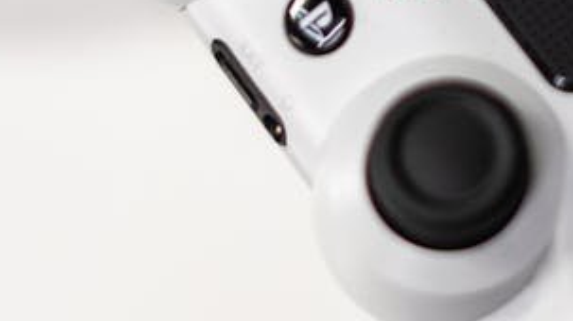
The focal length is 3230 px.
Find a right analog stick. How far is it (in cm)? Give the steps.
Pixel: (449, 167)
Endpoints: (418, 244), (481, 87)
Size in pixels = √((481 - 418)² + (244 - 87)²) = 169 px
Physical size ≈ 1.9 cm
Distance from the camera = focal length · physical size / size in pixels = 3230 · 1.9 / 169 = 36.3 cm
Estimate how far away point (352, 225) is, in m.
0.366
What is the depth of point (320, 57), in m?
0.380
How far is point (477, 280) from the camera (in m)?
0.363
